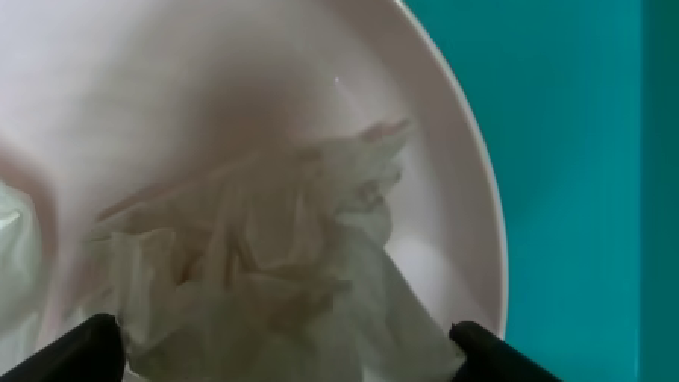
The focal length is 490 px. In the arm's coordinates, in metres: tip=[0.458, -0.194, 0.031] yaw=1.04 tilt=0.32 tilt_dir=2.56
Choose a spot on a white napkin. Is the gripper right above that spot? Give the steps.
White napkin: pixel (287, 340)
Where the gripper would land: (281, 341)
Error right in the picture ≈ 0.001 m
Error up in the picture ≈ 0.003 m
Picture right, in the arm's axes = (cos(yaw), sin(yaw)) = (cos(1.04), sin(1.04)) = (0.506, 0.862)
Picture up, in the arm's axes = (-sin(yaw), cos(yaw)) = (-0.862, 0.506)
Move = error right * picture right + error up * picture up = 0.001 * (0.506, 0.862) + 0.003 * (-0.862, 0.506) = (-0.002, 0.002) m
Goal = tip + move = (0.458, -0.194) + (-0.002, 0.002) = (0.456, -0.192) m
Distance to move = sqrt((-0.002)^2 + 0.002^2) = 0.003 m
Lined up (within 0.02 m)? 0.003 < 0.02, so yes
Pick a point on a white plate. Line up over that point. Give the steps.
White plate: pixel (105, 35)
Where the gripper would land: (281, 341)
Error right in the picture ≈ -0.037 m
Error up in the picture ≈ 0.059 m
Picture right, in the arm's axes = (cos(yaw), sin(yaw)) = (cos(1.04), sin(1.04)) = (0.506, 0.862)
Picture up, in the arm's axes = (-sin(yaw), cos(yaw)) = (-0.862, 0.506)
Move = error right * picture right + error up * picture up = -0.037 * (0.506, 0.862) + 0.059 * (-0.862, 0.506) = (-0.070, -0.002) m
Goal = tip + move = (0.458, -0.194) + (-0.070, -0.002) = (0.388, -0.196) m
Distance to move = sqrt((-0.070)^2 + (-0.002)^2) = 0.070 m
Lined up before moving (within 0.02 m)? 0.070 >= 0.02, so no
